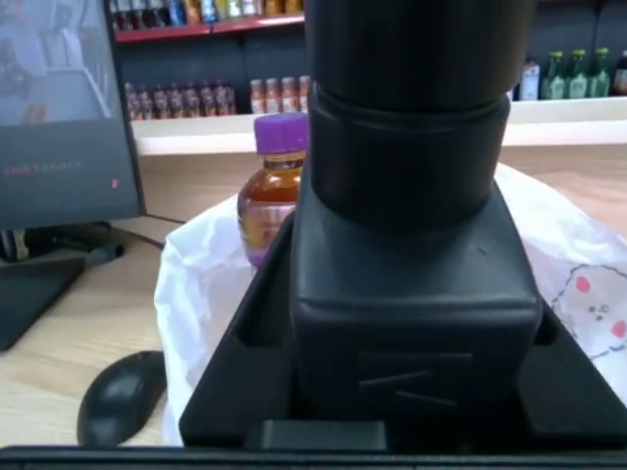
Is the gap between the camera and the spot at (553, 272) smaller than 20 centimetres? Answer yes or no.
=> no
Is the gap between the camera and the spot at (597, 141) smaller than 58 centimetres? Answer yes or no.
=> yes
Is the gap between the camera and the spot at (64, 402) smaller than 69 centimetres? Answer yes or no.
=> yes
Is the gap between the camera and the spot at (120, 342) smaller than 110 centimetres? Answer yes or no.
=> yes
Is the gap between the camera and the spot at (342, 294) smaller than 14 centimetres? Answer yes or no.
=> yes
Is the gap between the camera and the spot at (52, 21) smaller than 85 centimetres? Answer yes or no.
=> yes
